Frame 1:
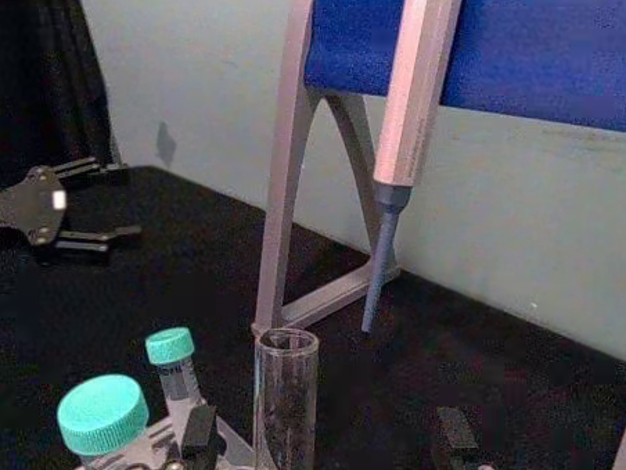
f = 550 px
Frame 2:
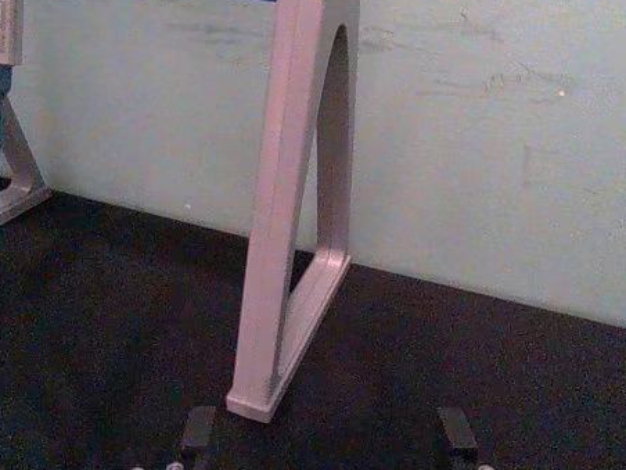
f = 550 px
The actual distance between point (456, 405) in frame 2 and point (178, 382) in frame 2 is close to 16 cm.
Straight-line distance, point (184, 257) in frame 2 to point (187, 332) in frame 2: 9 cm.
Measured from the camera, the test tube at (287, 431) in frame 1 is 15 cm away.
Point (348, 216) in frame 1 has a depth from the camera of 61 cm.
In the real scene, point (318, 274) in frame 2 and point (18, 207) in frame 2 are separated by 27 cm, point to point.
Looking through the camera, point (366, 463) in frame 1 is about 34 cm away.
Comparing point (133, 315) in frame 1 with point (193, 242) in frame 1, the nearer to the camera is point (133, 315) in frame 1.
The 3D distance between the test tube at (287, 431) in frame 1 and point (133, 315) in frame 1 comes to 40 cm.
